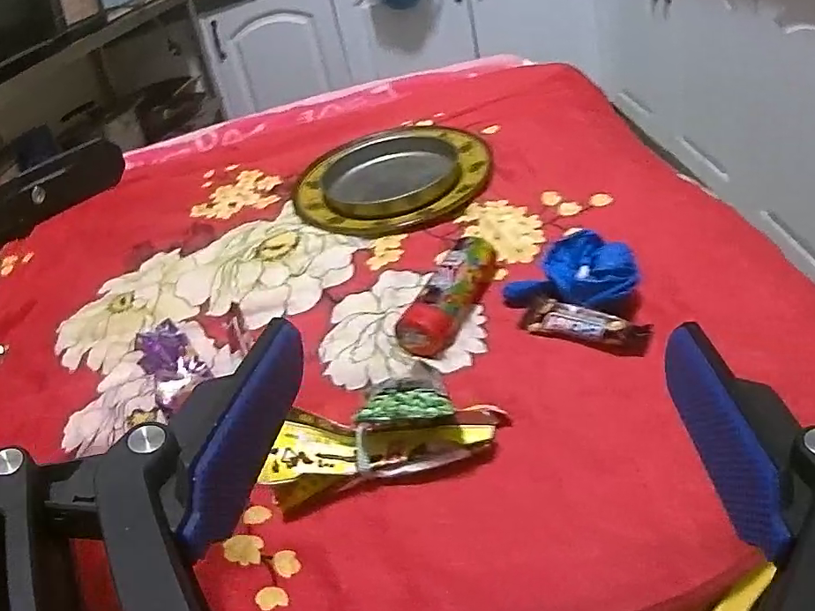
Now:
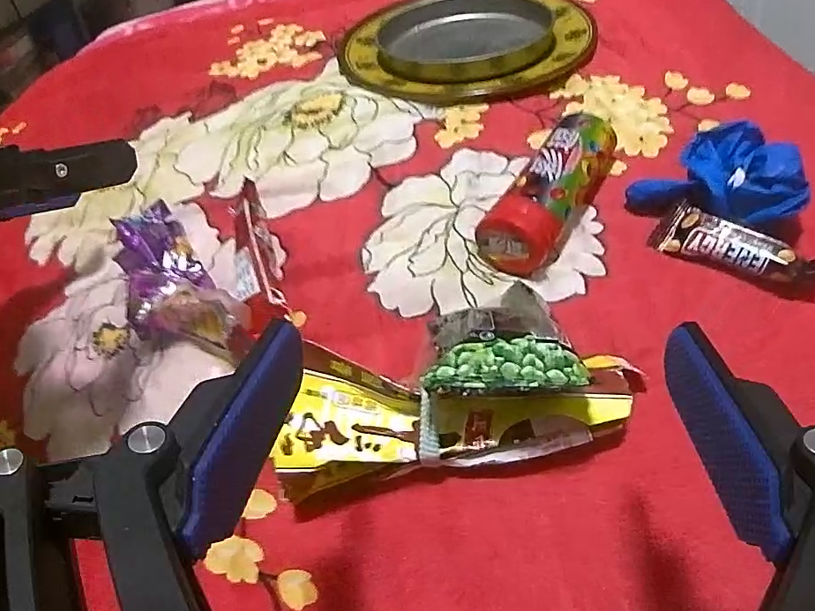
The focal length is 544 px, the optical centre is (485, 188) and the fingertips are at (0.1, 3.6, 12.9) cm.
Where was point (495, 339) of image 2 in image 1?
[396, 392]
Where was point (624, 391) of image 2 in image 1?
[487, 422]
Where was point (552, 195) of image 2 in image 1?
[444, 300]
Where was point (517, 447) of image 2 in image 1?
[419, 460]
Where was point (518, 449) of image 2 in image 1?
[419, 462]
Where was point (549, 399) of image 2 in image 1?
[436, 429]
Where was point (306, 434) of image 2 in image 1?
[287, 459]
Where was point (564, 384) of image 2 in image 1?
[438, 416]
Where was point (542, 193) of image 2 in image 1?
[437, 299]
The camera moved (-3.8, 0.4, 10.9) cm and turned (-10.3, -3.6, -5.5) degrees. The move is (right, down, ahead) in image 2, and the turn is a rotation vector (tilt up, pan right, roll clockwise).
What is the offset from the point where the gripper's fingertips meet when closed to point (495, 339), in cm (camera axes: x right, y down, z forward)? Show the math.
In image 1: (396, 392)
Lens distortion: too large to triangulate
Depth ≈ 16.0 cm
Right of the camera ≈ 0.3 cm
Down from the camera ≈ 4.6 cm
Offset = (right, down, depth) - fingertips = (0.3, 4.6, 16.0) - (0.1, 3.6, 12.9) = (0.2, 1.0, 3.1) cm
If I closed now, would that point be between the fingertips? no
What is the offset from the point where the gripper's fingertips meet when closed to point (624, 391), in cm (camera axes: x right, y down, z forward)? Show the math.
In image 1: (487, 422)
Lens distortion: too large to triangulate
Depth ≈ 16.8 cm
Right of the camera ≈ 4.7 cm
Down from the camera ≈ 6.8 cm
Offset = (right, down, depth) - fingertips = (4.7, 6.8, 16.8) - (0.1, 3.6, 12.9) = (4.6, 3.2, 3.9) cm
If I closed now, would that point be between the fingertips? no
